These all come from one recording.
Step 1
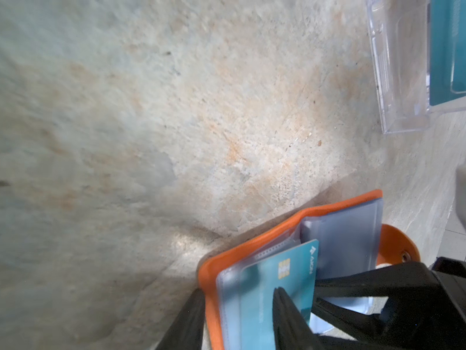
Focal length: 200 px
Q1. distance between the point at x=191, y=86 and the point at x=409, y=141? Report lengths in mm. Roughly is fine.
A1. 267mm

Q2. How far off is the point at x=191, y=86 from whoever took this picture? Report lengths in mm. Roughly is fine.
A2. 78mm

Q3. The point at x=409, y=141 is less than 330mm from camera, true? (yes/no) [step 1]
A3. yes

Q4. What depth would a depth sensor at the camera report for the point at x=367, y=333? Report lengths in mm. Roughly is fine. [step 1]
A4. 123mm

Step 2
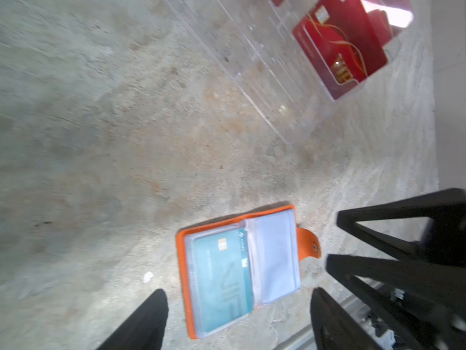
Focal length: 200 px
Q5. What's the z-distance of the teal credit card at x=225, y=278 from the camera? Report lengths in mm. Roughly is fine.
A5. 189mm

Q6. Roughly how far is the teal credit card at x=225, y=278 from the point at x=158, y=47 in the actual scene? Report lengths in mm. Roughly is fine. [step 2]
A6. 212mm

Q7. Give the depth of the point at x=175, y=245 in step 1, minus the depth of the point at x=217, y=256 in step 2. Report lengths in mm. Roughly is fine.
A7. -104mm

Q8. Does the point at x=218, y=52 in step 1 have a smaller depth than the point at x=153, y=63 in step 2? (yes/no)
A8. yes

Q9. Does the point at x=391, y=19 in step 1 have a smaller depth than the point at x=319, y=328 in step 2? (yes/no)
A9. no

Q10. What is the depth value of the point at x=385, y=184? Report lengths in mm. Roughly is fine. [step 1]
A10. 206mm

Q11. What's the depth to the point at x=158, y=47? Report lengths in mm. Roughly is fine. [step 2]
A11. 186mm

